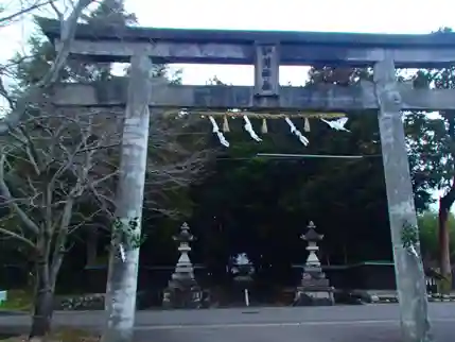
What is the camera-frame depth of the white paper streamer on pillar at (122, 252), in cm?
827.3
